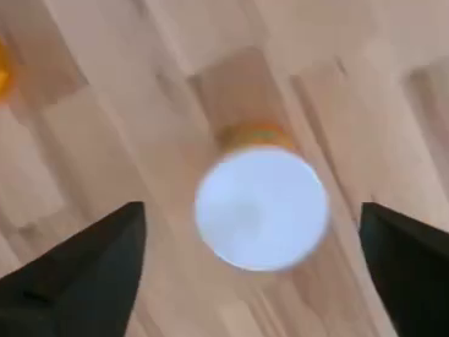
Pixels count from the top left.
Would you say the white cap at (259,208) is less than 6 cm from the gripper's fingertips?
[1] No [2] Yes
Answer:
2
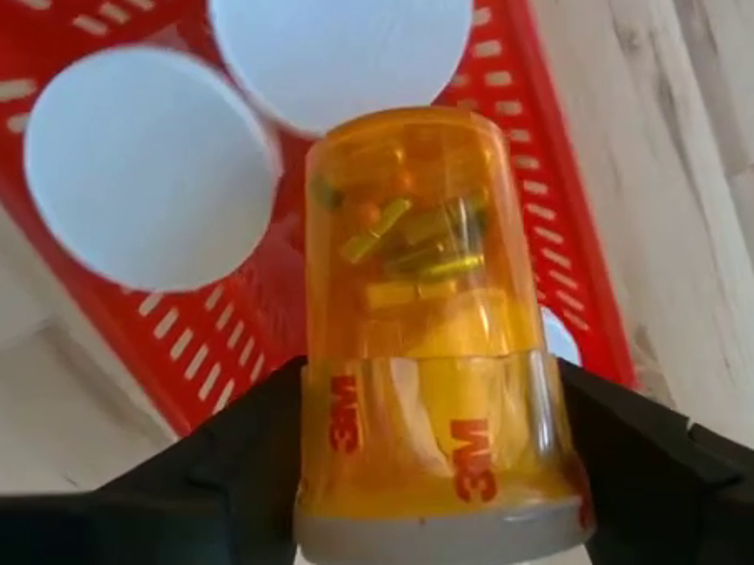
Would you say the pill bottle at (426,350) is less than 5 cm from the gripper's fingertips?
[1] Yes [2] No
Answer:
1
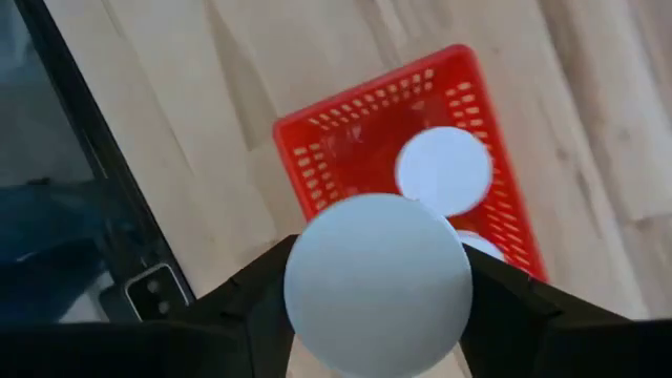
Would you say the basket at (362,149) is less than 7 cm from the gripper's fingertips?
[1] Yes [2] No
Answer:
2
